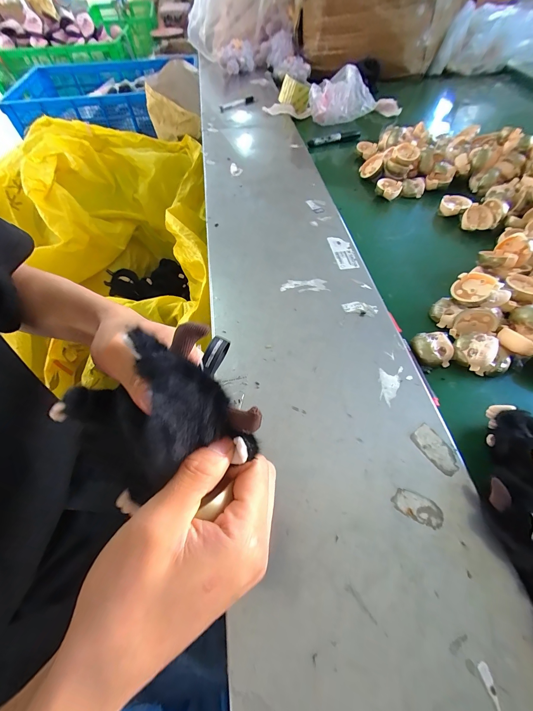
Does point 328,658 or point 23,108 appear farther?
point 23,108

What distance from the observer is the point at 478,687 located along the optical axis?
193 millimetres

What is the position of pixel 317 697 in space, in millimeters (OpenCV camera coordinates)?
(35, 239, 194)

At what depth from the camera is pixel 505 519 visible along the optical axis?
0.776 ft

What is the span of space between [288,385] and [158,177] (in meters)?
0.990

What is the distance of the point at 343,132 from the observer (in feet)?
2.314

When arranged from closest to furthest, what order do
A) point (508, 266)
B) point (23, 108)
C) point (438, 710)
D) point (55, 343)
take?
point (438, 710), point (508, 266), point (55, 343), point (23, 108)

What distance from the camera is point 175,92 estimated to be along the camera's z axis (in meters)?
1.123

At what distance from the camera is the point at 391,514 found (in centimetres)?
25.2

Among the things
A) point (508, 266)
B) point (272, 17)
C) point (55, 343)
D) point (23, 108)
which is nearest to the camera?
point (508, 266)

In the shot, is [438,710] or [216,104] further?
[216,104]

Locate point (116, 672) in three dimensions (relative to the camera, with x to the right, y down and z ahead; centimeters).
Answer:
(-6.2, 13.1, 11.5)

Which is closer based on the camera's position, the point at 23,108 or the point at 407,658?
the point at 407,658

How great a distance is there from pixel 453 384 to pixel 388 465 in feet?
0.519

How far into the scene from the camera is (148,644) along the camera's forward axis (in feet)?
0.387

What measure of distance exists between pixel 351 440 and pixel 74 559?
31.2 centimetres

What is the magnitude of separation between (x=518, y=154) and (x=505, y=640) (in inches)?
29.51

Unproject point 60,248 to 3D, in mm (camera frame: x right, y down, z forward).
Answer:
(-538, -278, 726)

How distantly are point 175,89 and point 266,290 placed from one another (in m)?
1.255

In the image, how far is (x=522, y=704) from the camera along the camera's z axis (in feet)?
0.621

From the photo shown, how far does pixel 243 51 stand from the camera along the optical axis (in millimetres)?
853

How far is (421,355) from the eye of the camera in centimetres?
36.2

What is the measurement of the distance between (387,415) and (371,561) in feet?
0.442
